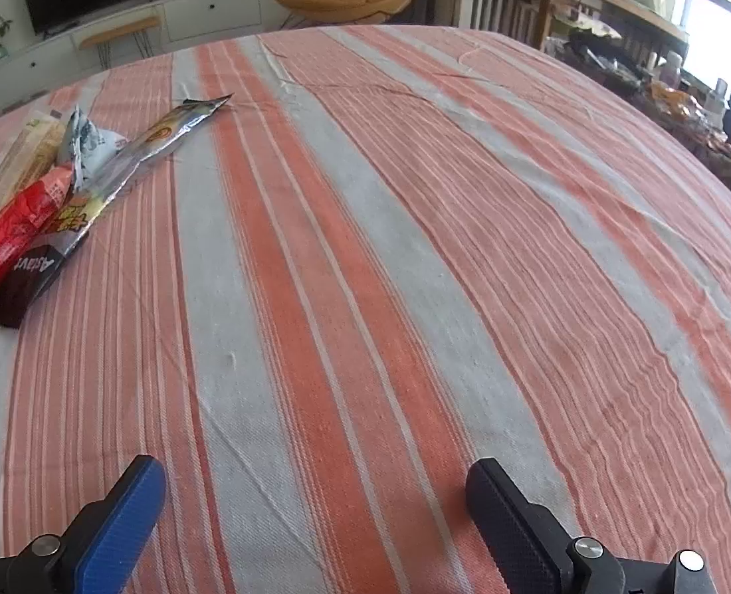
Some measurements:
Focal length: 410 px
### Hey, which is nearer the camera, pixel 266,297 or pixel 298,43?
pixel 266,297

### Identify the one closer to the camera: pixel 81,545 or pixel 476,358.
pixel 81,545

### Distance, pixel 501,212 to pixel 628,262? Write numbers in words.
seventy-seven millimetres

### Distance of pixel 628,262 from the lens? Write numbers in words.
one hundred ninety millimetres

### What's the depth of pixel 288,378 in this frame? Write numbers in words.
one hundred thirty-two millimetres

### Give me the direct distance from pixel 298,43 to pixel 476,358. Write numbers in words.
four hundred twenty-five millimetres

